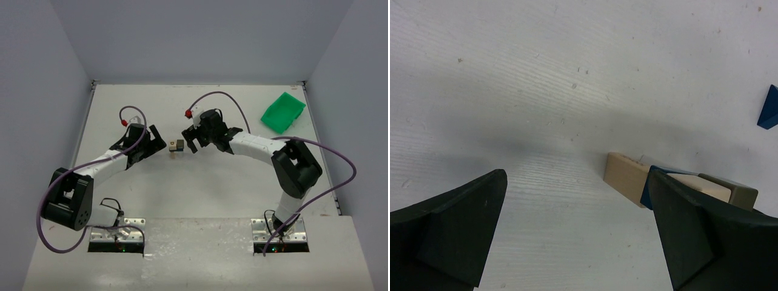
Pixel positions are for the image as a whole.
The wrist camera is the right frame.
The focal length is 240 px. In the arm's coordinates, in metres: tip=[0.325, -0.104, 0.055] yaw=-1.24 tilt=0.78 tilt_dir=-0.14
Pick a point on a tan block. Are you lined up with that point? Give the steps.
Tan block: pixel (627, 173)
Where the gripper would land if it went straight down: (545, 163)
Offset right in the image ~ 0.062 m
Offset up in the image ~ -0.007 m
Image right, in the arm's axes = (cos(yaw), sin(yaw)) = (cos(-1.24), sin(-1.24)) = (0.325, -0.946)
Image up, in the arm's axes = (-sin(yaw), cos(yaw)) = (0.946, 0.325)
Move = offset right * image right + offset up * image up = 0.062 * (0.325, -0.946) + (-0.007) * (0.946, 0.325) = (0.014, -0.061) m
Target = tip + move = (0.325, -0.104) + (0.014, -0.061) = (0.339, -0.165) m
Length of the move = sqrt(0.014**2 + (-0.061)**2) = 0.063 m
Lined up (within 0.02 m)? 0.063 >= 0.02, so no
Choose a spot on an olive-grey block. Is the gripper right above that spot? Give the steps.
Olive-grey block: pixel (737, 191)
Where the gripper would land if it went straight down: (545, 163)
Offset right in the image ~ 0.100 m
Offset up in the image ~ -0.006 m
Image right, in the arm's axes = (cos(yaw), sin(yaw)) = (cos(-1.24), sin(-1.24)) = (0.325, -0.946)
Image up, in the arm's axes = (-sin(yaw), cos(yaw)) = (0.946, 0.325)
Move = offset right * image right + offset up * image up = 0.100 * (0.325, -0.946) + (-0.006) * (0.946, 0.325) = (0.027, -0.097) m
Target = tip + move = (0.325, -0.104) + (0.027, -0.097) = (0.352, -0.201) m
Length of the move = sqrt(0.027**2 + (-0.097)**2) = 0.101 m
Lined up (within 0.02 m)? 0.101 >= 0.02, so no
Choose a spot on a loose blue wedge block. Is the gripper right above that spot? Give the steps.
Loose blue wedge block: pixel (769, 109)
Where the gripper would land if it went straight down: (545, 163)
Offset right in the image ~ 0.312 m
Offset up in the image ~ 0.050 m
Image right, in the arm's axes = (cos(yaw), sin(yaw)) = (cos(-1.24), sin(-1.24)) = (0.325, -0.946)
Image up, in the arm's axes = (-sin(yaw), cos(yaw)) = (0.946, 0.325)
Move = offset right * image right + offset up * image up = 0.312 * (0.325, -0.946) + 0.050 * (0.946, 0.325) = (0.149, -0.279) m
Target = tip + move = (0.325, -0.104) + (0.149, -0.279) = (0.474, -0.383) m
Length of the move = sqrt(0.149**2 + (-0.279)**2) = 0.316 m
Lined up (within 0.02 m)? 0.316 >= 0.02, so no
